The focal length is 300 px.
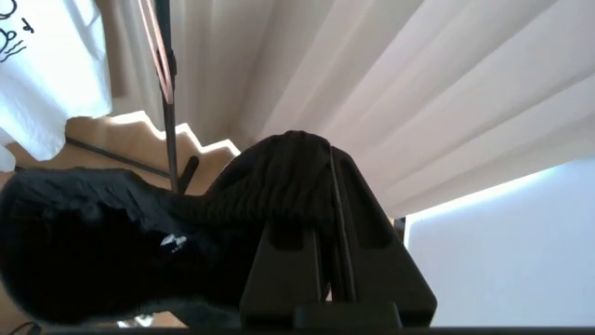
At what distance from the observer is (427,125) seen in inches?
35.46

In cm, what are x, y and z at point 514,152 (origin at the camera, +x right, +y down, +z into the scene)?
(66.4, -5.1, 91.3)

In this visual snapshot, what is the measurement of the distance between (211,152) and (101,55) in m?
0.67

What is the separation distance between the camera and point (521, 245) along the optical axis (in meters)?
0.91

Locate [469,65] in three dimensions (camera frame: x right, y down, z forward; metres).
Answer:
(0.393, -0.233, 0.680)

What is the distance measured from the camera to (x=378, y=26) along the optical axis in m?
0.67

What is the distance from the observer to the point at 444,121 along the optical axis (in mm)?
868

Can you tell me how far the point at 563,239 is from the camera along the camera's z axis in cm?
81.1

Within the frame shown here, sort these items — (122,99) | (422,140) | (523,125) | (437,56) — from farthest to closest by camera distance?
(122,99)
(422,140)
(523,125)
(437,56)

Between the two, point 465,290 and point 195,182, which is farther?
point 195,182

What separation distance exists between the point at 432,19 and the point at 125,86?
3.276 feet

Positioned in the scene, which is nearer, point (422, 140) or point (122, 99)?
point (422, 140)

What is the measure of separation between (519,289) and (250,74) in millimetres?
1028

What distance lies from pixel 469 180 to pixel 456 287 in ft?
1.27

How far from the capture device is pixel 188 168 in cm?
129.4

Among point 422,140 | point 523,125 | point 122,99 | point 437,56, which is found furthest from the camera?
point 122,99

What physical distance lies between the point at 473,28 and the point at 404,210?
1058mm

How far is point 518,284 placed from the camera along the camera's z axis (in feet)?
2.89

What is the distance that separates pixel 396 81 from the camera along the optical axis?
773 mm

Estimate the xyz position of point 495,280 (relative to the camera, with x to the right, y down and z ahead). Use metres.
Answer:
(0.630, 0.352, 0.952)

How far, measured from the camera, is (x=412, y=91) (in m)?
0.80

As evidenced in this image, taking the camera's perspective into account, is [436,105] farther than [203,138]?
No

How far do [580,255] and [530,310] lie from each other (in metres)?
0.19
